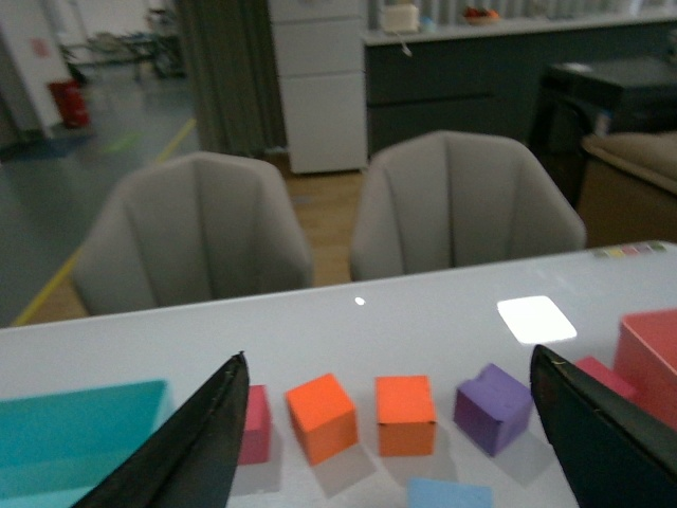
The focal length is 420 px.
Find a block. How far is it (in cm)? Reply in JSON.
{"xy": [323, 413], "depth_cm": 43.7}
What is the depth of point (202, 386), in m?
0.086
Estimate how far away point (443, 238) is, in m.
0.936
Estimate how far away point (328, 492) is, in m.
0.432
